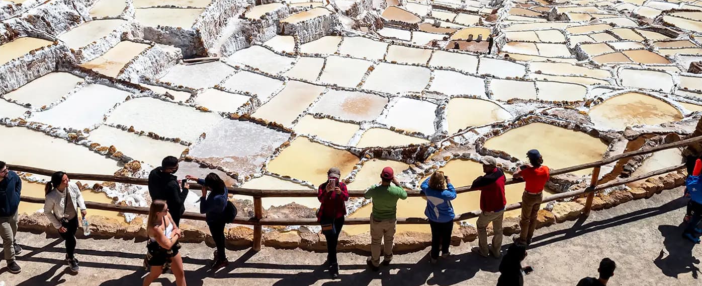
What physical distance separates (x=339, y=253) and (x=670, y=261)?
176 inches

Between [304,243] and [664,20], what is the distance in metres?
30.8

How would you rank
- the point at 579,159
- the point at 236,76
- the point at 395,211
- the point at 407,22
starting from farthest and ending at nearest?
the point at 407,22
the point at 236,76
the point at 579,159
the point at 395,211

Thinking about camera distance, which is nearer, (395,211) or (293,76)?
(395,211)

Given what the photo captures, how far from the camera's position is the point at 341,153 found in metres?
14.2

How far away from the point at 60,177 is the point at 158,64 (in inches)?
583

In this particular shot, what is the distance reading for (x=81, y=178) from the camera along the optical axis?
700 centimetres

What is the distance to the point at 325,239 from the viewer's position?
23.0 ft

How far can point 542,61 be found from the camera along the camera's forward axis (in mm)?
22901

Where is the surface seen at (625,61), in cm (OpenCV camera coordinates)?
(1244, -370, 2308)

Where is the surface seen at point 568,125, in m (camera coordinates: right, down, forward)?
(6.12, -0.49, 14.27)

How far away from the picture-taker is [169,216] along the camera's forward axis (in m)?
5.75

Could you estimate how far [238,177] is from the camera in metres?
12.9

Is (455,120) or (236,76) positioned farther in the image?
(236,76)

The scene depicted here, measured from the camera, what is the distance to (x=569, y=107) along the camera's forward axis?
1575 centimetres

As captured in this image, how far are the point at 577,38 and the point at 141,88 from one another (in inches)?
835

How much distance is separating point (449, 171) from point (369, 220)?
19.9ft

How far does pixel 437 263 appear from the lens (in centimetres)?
675

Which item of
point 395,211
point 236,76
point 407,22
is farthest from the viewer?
point 407,22

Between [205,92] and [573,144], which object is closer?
[573,144]

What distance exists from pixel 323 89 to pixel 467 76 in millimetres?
5845

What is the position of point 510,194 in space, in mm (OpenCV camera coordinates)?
(3579, 1149, 11422)

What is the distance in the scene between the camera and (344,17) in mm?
26855
